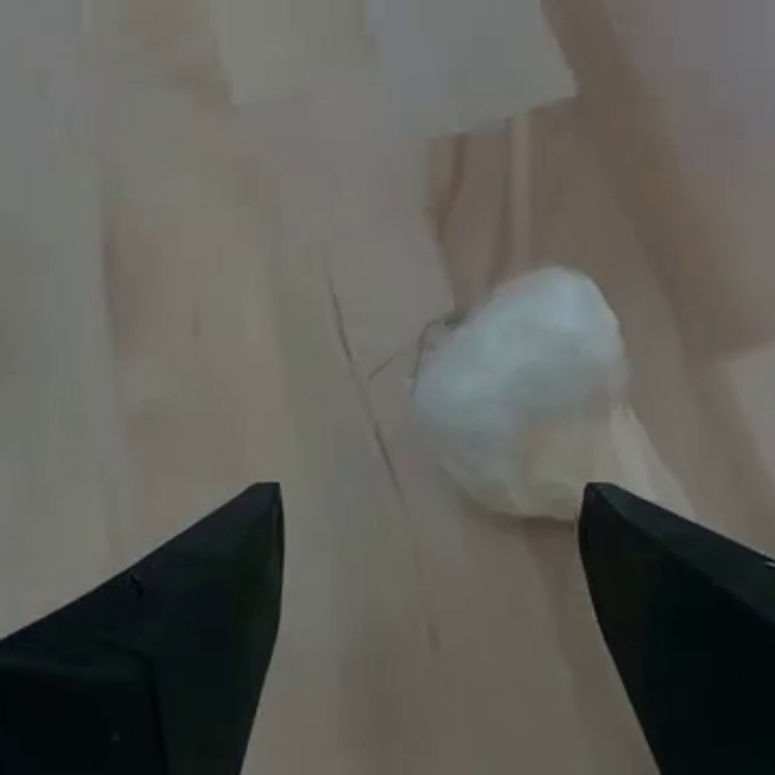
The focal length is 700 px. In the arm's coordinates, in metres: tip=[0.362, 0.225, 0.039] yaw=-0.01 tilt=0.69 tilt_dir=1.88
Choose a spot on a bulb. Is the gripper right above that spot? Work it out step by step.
Bulb: at (522, 392)
Going straight down, the gripper lands at: (476, 535)
Error right in the image ~ 0.013 m
Error up in the image ~ 0.022 m
Image right, in the arm's axes = (cos(yaw), sin(yaw)) = (cos(-0.01), sin(-0.01)) = (1.000, -0.010)
Image up, in the arm's axes = (-sin(yaw), cos(yaw)) = (0.010, 1.000)
Move = error right * image right + error up * image up = 0.013 * (1.000, -0.010) + 0.022 * (0.010, 1.000) = (0.013, 0.022) m
Target = tip + move = (0.362, 0.225) + (0.013, 0.022) = (0.375, 0.247) m
Length of the move = sqrt(0.013**2 + 0.022**2) = 0.026 m
Lined up (within 0.02 m)? 0.026 >= 0.02, so no
